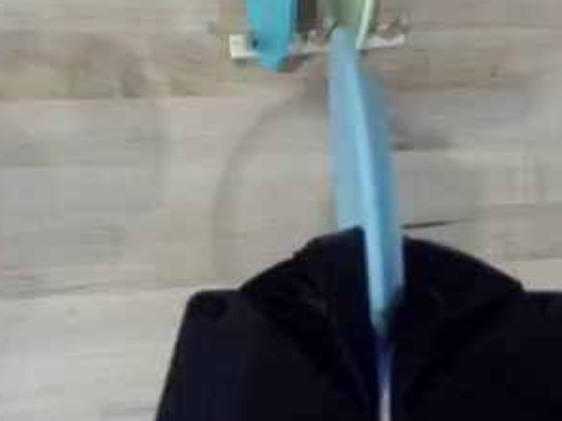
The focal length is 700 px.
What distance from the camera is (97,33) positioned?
50.4 centimetres

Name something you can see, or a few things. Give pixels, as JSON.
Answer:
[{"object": "pale blue plate", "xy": [363, 169]}]

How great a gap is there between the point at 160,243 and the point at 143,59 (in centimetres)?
13.1

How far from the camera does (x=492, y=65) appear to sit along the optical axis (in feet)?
1.710

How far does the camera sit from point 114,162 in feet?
1.672

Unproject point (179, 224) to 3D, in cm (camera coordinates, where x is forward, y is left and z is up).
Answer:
(51.4, 7.1, -1.0)

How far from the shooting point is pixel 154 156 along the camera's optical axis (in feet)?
1.676

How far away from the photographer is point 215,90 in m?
0.510

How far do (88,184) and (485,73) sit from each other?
0.997 ft

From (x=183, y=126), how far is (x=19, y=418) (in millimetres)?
234

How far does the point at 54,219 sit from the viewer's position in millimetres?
509

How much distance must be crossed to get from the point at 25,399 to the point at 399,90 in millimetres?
347

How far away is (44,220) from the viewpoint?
0.509 metres

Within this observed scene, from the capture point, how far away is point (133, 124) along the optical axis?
1.668ft

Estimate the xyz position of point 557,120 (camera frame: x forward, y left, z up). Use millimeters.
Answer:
(526, -218, 72)
